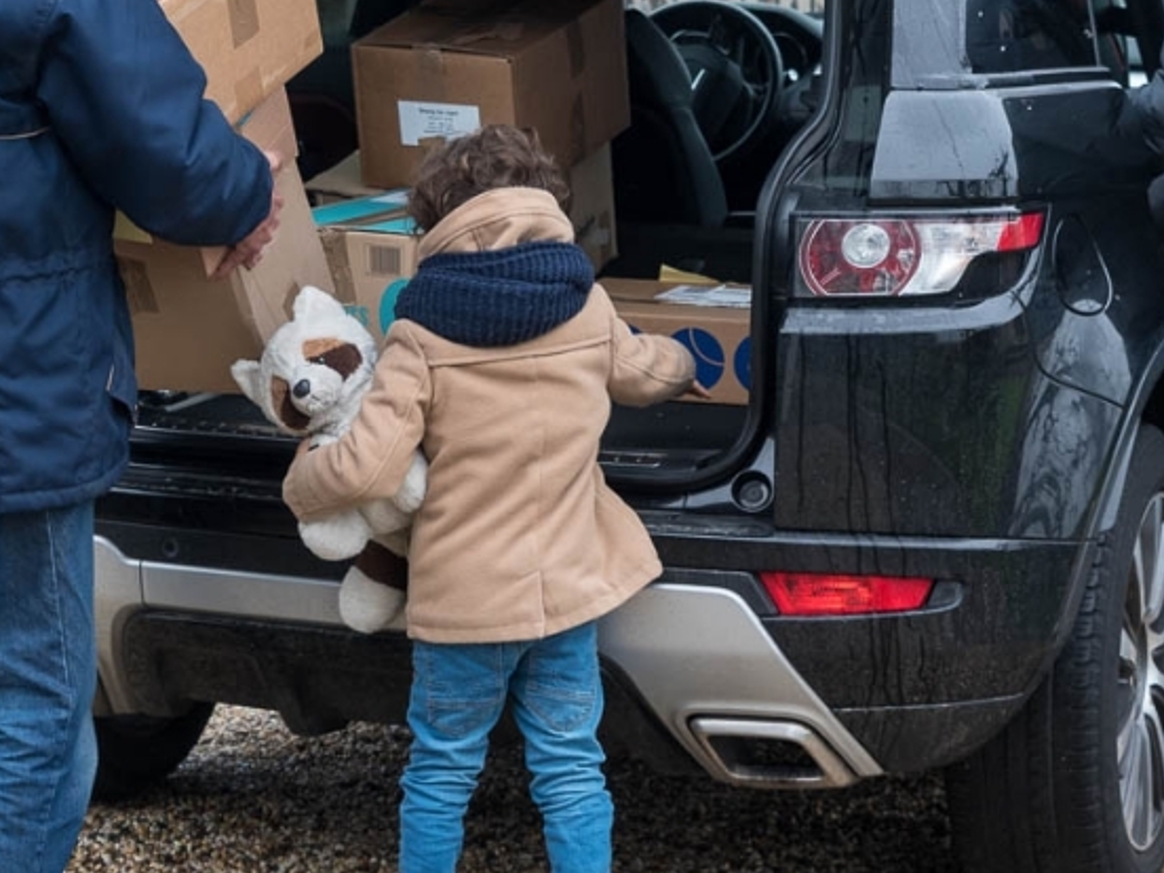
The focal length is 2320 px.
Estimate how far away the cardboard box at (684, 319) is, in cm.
368.4
